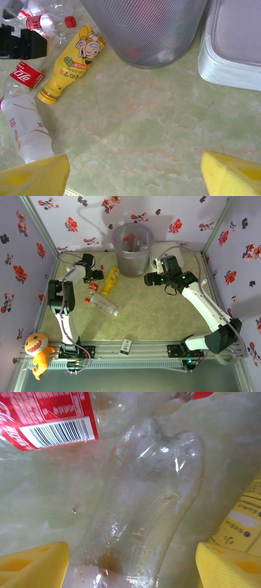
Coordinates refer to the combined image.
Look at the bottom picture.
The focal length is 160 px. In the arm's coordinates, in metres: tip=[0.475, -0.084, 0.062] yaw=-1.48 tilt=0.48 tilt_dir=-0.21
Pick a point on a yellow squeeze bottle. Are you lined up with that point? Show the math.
Yellow squeeze bottle: pixel (240, 522)
Going straight down, the gripper lands at: (124, 522)
Gap right in the image ≈ 0.078 m
Gap up in the image ≈ 0.007 m
Image right, in the arm's axes = (cos(yaw), sin(yaw)) = (cos(-1.48), sin(-1.48)) = (0.091, -0.996)
Image up, in the arm's axes = (-sin(yaw), cos(yaw)) = (0.996, 0.091)
Move = gap right * image right + gap up * image up = 0.078 * (0.091, -0.996) + 0.007 * (0.996, 0.091) = (0.014, -0.077) m
New position = tip + move = (0.475, -0.084) + (0.014, -0.077) = (0.489, -0.161) m
Length of the move = sqrt(0.014^2 + (-0.077)^2) = 0.078 m
Lined up (within 0.02 m)? 0.078 >= 0.02, so no
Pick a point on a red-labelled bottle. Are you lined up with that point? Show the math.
Red-labelled bottle: pixel (49, 416)
Going straight down, the gripper lands at: (124, 522)
Gap right in the image ≈ -0.042 m
Gap up in the image ≈ 0.065 m
Image right, in the arm's axes = (cos(yaw), sin(yaw)) = (cos(-1.48), sin(-1.48)) = (0.091, -0.996)
Image up, in the arm's axes = (-sin(yaw), cos(yaw)) = (0.996, 0.091)
Move = gap right * image right + gap up * image up = -0.042 * (0.091, -0.996) + 0.065 * (0.996, 0.091) = (0.061, 0.048) m
New position = tip + move = (0.475, -0.084) + (0.061, 0.048) = (0.536, -0.036) m
Length of the move = sqrt(0.061^2 + 0.048^2) = 0.078 m
Lined up (within 0.02 m)? 0.078 >= 0.02, so no
